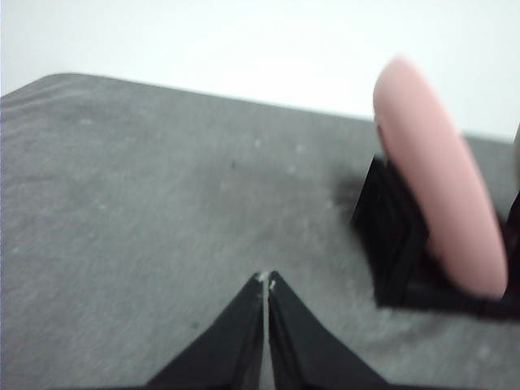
Q1. find the forward offset of the pink plate at pixel (444, 187) from the fingertips along the gripper's axis
(Unit: mm)
A1. 104

Q2. Is the pink plate at pixel (444, 187) right of the gripper or left of it?
A2. right

